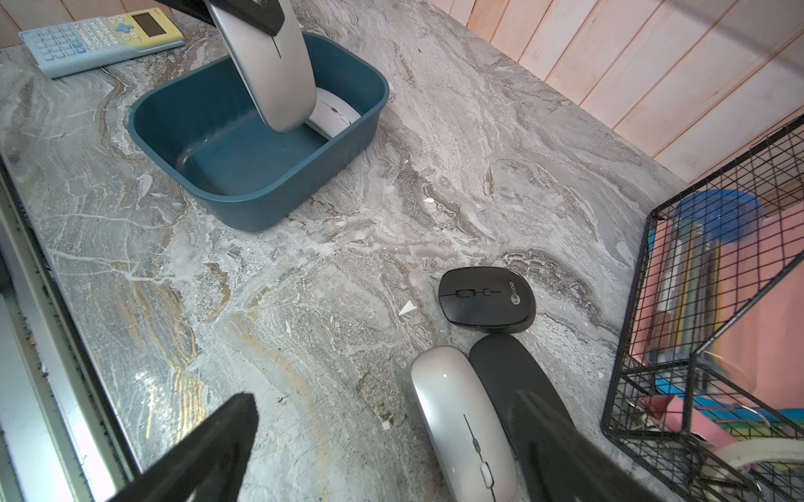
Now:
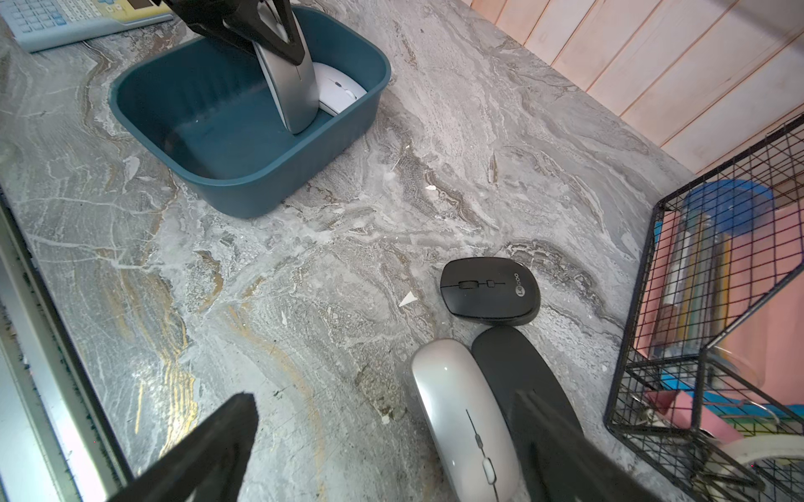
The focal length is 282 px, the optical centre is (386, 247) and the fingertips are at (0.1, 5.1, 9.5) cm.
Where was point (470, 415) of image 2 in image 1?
[467, 420]
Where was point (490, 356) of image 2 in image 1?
[488, 363]
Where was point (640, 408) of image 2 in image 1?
[636, 413]
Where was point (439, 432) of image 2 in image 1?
[438, 437]
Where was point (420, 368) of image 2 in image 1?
[419, 375]
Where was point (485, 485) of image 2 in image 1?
[483, 489]
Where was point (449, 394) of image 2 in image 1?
[447, 400]
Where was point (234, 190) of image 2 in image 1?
[241, 205]
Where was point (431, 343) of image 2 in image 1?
[429, 350]
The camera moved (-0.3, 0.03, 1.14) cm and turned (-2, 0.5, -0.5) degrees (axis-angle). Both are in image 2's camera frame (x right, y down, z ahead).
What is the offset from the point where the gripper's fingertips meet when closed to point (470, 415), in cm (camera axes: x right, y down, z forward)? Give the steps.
Match in image 1: (467, 420)
Lens distortion: small
Corrected for the turn = (467, 420) rotated by (2, -0.5, 0.5) degrees = (461, 407)
Shift in x = 461 − 470 = -9 px, too small to triangulate
Depth by eye ≈ 20.8 cm
Right of the camera ≈ 6.2 cm
Down from the camera ≈ 11.6 cm
From the fingertips = (right, down, depth) − fingertips = (6.2, 11.6, 20.8) − (0.1, 5.1, 9.5) = (6.1, 6.5, 11.3) cm
Between the fingers? no
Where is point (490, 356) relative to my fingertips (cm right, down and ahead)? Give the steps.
Match in image 1: (488, 363)
Lens distortion: small
Corrected for the turn = (488, 363) rotated by (2, -0.5, 0.5) degrees = (483, 352)
Shift in x = 483 − 490 = -7 px, too small to triangulate
Depth by eye ≈ 23.9 cm
Right of the camera ≈ 8.9 cm
Down from the camera ≈ 8.7 cm
From the fingertips = (right, down, depth) − fingertips = (8.9, 8.7, 23.9) − (0.1, 5.1, 9.5) = (8.8, 3.6, 14.4) cm
Between the fingers? no
